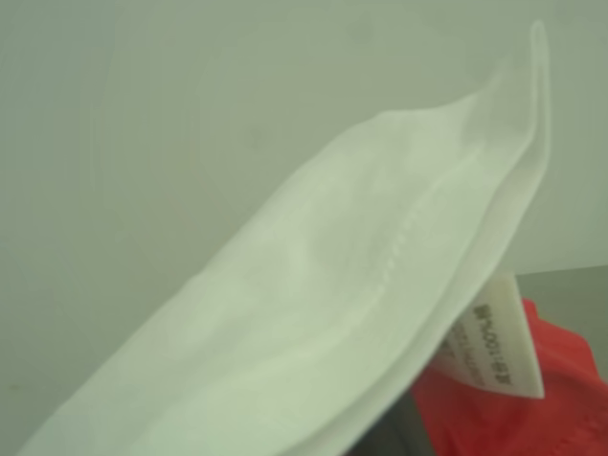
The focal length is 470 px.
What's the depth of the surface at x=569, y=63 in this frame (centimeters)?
approximately 57.5cm

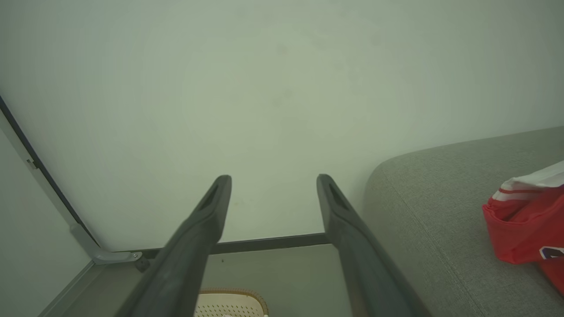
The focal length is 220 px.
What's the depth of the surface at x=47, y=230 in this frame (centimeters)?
approximately 64.8cm

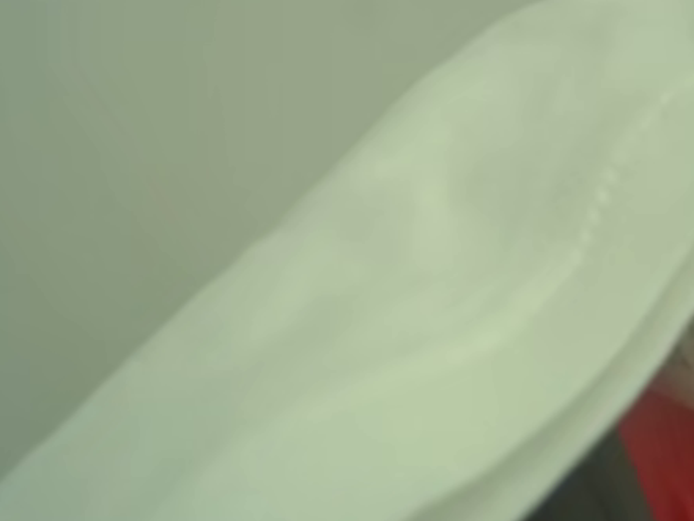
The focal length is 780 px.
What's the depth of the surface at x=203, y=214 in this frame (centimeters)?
approximately 65.0cm

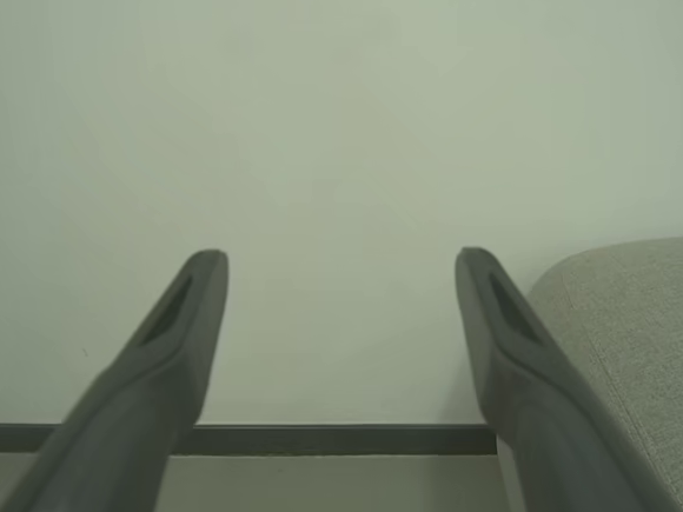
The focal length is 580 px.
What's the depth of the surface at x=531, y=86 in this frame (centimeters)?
approximately 49.5cm

